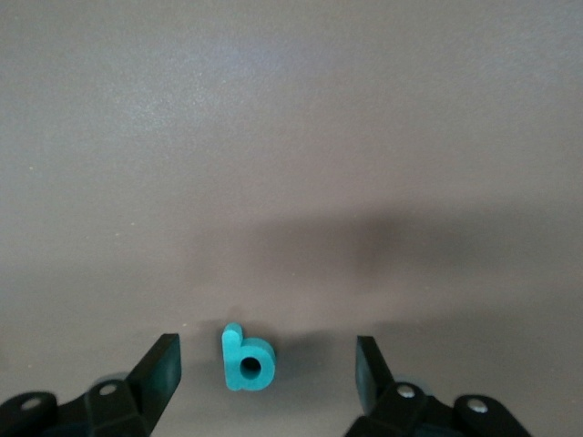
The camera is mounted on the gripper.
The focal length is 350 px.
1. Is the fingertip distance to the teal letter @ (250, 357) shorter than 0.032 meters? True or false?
True
